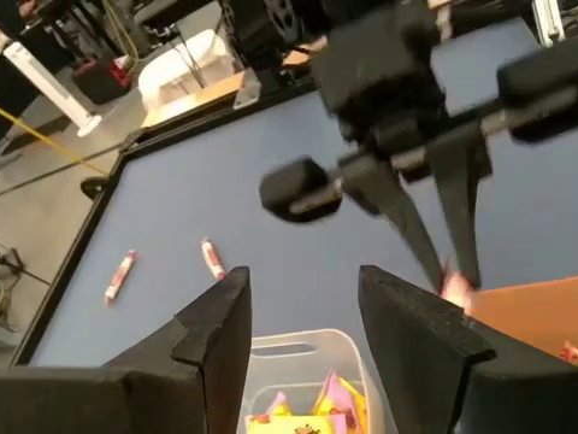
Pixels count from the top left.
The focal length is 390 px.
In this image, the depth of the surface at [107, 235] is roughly 661 millimeters.
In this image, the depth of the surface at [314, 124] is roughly 587 millimeters.
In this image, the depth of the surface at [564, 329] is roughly 272 millimeters.
